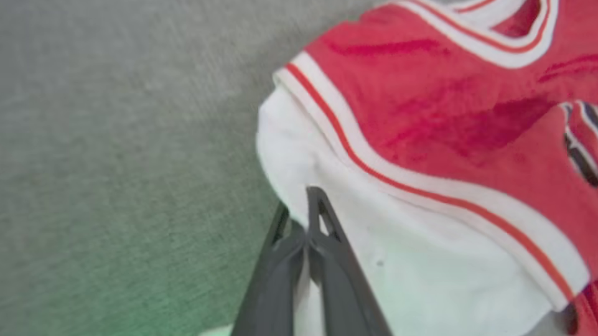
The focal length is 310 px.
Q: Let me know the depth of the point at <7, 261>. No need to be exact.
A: It's about 11cm away.
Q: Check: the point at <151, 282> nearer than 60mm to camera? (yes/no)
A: No.
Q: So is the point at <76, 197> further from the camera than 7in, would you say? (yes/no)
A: No.
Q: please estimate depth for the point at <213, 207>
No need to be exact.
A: The point at <213, 207> sits about 13cm away.
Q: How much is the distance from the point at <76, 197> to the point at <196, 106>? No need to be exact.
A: Somewhere around 6cm.
